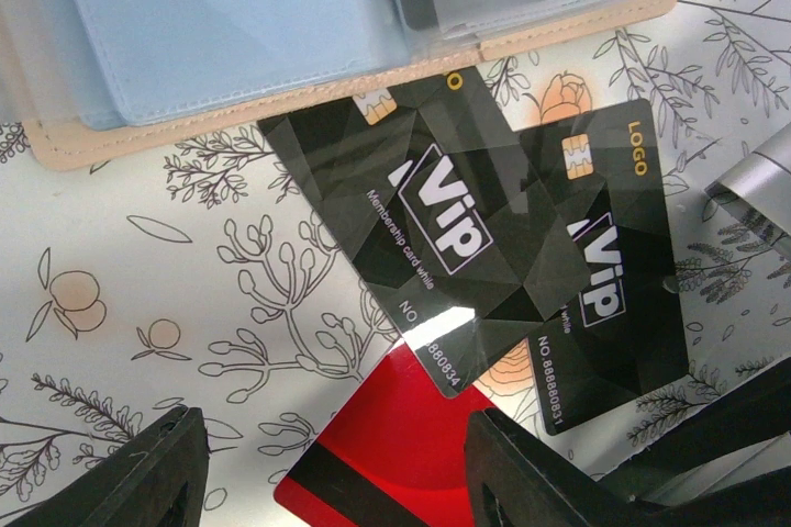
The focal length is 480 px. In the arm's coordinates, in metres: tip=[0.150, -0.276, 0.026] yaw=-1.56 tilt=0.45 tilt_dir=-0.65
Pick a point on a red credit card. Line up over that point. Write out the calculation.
Red credit card: at (377, 474)
Going straight down, the gripper lands at: (314, 397)
Offset right in the image ≈ 0.017 m
Offset up in the image ≈ -0.022 m
Image right, in the arm's axes = (cos(yaw), sin(yaw)) = (cos(-1.56), sin(-1.56)) = (0.011, -1.000)
Image up, in the arm's axes = (-sin(yaw), cos(yaw)) = (1.000, 0.011)
Move = offset right × image right + offset up × image up = 0.017 × (0.011, -1.000) + (-0.022) × (1.000, 0.011) = (-0.022, -0.017) m
Goal = tip + move = (0.150, -0.276) + (-0.022, -0.017) = (0.128, -0.293) m
Distance to move = √((-0.022)² + (-0.017)²) = 0.028 m
Lined up already (within 0.02 m)? 0.028 ≥ 0.02, so no
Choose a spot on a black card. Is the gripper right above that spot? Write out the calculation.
Black card: at (610, 346)
Going straight down, the gripper lands at: (314, 397)
Offset right in the image ≈ 0.088 m
Offset up in the image ≈ 0.006 m
Image right, in the arm's axes = (cos(yaw), sin(yaw)) = (cos(-1.56), sin(-1.56)) = (0.011, -1.000)
Image up, in the arm's axes = (-sin(yaw), cos(yaw)) = (1.000, 0.011)
Move = offset right × image right + offset up × image up = 0.088 × (0.011, -1.000) + 0.006 × (1.000, 0.011) = (0.007, -0.088) m
Goal = tip + move = (0.150, -0.276) + (0.007, -0.088) = (0.157, -0.364) m
Distance to move = √(0.007² + (-0.088)²) = 0.088 m
Lined up (within 0.02 m)? 0.088 ≥ 0.02, so no
